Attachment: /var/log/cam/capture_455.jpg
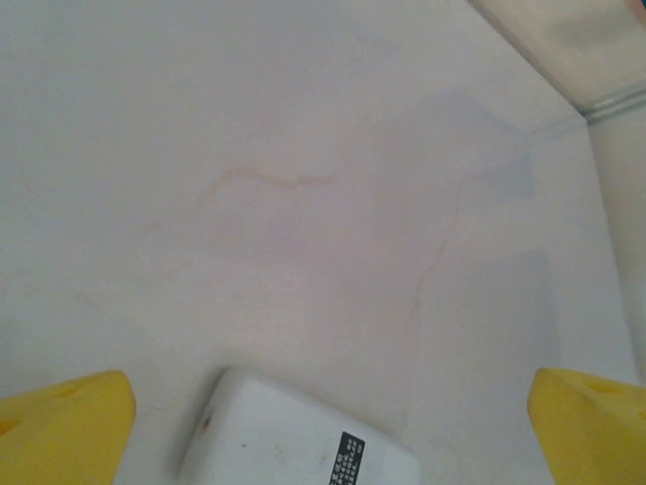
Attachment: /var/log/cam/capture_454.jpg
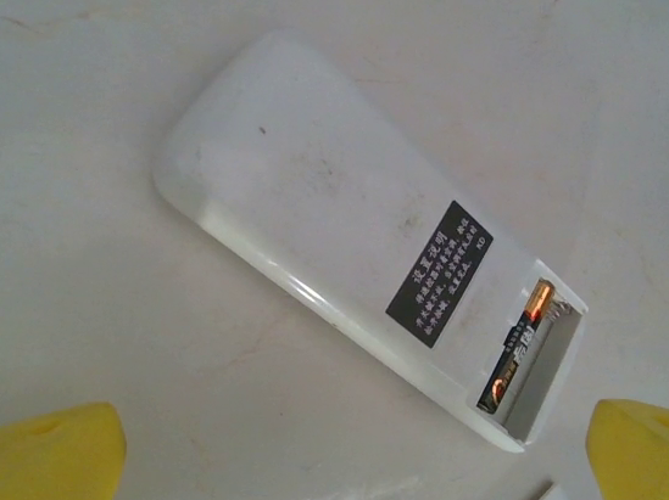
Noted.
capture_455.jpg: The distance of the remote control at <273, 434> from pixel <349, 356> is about 7.2 cm.
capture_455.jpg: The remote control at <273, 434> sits 16.9 cm from the camera.
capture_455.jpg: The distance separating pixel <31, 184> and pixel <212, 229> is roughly 7.2 cm.
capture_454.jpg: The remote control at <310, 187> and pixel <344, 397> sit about 5.9 cm from each other.
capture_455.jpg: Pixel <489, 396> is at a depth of 31.7 cm.
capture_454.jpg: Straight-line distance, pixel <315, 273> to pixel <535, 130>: 10.5 cm.
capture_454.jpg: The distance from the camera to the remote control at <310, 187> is 11.2 cm.
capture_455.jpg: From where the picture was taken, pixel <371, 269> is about 25.6 cm away.
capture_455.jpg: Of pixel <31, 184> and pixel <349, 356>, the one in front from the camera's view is pixel <31, 184>.
